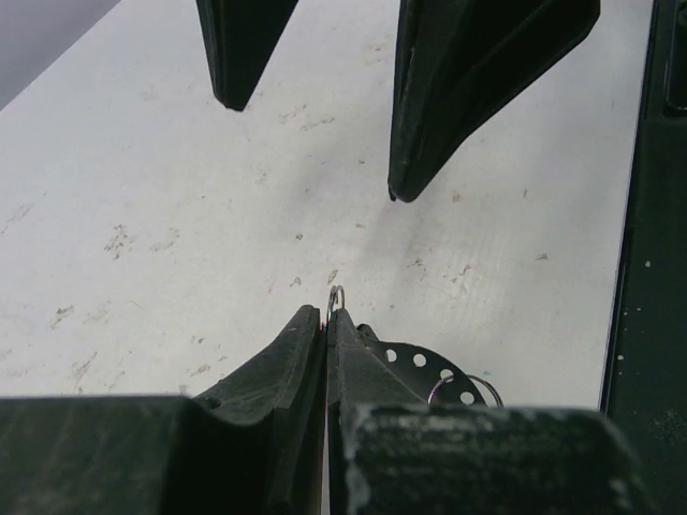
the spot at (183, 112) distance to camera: 46.4 cm.
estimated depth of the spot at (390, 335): 26.1 cm.
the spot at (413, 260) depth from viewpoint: 28.6 cm.
